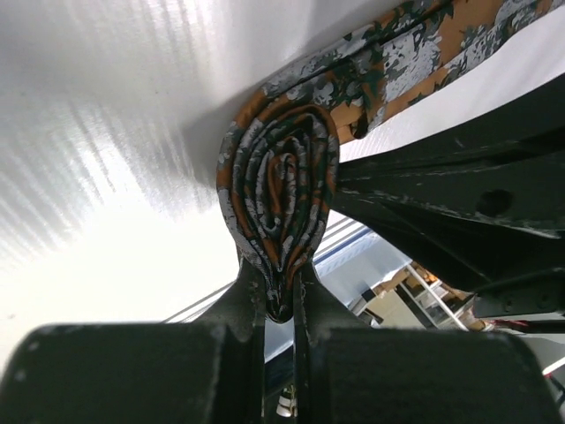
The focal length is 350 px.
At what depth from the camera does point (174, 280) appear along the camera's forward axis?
0.212 meters

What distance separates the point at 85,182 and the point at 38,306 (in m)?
0.076

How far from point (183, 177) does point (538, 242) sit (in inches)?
5.24

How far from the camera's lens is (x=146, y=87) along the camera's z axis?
0.343 feet

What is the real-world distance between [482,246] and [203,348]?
0.124 m

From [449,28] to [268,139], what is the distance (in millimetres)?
98

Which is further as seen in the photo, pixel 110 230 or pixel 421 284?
pixel 421 284

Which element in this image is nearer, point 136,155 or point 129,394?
point 129,394

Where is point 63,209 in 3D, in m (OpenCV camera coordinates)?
(-0.077, 0.000, 0.121)

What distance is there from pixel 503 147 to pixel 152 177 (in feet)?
0.398

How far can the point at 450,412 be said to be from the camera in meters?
0.029

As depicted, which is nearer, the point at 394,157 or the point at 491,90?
the point at 394,157

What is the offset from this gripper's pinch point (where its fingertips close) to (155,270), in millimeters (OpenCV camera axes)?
(-68, 16, 42)

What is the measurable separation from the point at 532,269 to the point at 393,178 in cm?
5.4

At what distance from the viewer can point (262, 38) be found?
0.377 ft

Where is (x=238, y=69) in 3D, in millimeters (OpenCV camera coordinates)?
(-15, -48, 119)

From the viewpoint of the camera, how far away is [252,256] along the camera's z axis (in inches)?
4.92

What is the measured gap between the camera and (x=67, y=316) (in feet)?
0.571

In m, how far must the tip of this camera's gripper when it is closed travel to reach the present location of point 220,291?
0.141

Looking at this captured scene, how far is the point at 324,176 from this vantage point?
13.4cm

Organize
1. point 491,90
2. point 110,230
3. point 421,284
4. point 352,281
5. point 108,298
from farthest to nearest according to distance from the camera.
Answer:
1. point 421,284
2. point 352,281
3. point 491,90
4. point 108,298
5. point 110,230

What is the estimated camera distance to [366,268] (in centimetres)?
58.6

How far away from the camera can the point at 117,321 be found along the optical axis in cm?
21.1

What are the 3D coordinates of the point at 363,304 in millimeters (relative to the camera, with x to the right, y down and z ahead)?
(199, 230, 834)

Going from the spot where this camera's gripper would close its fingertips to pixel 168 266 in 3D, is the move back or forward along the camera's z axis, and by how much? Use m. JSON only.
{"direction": "forward", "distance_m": 0.046}

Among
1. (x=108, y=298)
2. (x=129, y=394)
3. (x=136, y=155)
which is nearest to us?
(x=129, y=394)

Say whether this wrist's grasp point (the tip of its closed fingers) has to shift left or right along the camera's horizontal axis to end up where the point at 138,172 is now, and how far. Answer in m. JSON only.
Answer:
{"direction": "left", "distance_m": 0.052}
